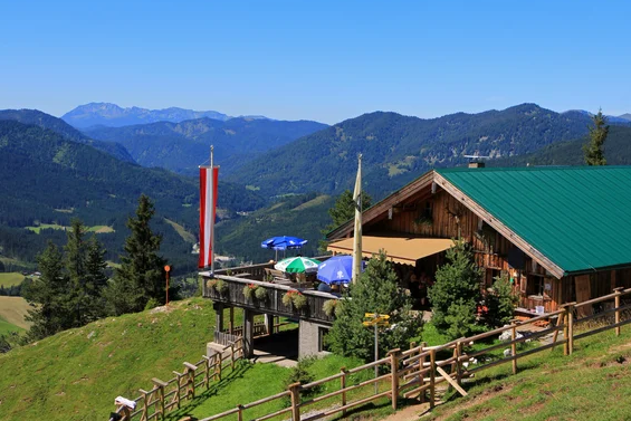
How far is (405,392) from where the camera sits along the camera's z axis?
16625 millimetres

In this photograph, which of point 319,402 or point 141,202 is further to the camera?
point 141,202

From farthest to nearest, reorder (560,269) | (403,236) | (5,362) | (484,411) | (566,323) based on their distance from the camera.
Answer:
(5,362), (403,236), (560,269), (566,323), (484,411)

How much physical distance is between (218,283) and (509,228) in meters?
11.7

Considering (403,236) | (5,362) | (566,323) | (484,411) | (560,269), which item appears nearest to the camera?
(484,411)

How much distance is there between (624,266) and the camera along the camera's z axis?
22.8m

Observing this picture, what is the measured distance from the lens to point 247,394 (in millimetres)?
24089

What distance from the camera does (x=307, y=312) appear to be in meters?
25.2

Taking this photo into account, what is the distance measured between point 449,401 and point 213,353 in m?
15.2

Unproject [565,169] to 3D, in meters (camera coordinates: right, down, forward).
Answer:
(10.23, -1.69, 28.94)

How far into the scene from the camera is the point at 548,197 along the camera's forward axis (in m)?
25.9

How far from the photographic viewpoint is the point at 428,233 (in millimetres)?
26813

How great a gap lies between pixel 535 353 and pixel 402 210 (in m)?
10.5

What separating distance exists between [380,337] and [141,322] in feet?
63.7

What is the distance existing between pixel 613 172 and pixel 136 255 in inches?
1498

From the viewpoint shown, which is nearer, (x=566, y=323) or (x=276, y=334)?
(x=566, y=323)

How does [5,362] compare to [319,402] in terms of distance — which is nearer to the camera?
[319,402]

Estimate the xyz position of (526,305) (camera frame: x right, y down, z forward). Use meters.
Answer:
(6.99, 3.14, 23.44)

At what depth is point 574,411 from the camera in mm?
13128

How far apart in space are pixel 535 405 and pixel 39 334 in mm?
56607

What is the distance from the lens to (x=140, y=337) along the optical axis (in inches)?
1353

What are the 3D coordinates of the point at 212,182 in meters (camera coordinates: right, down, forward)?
(-4.17, -1.13, 28.75)

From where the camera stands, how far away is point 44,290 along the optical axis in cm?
6148
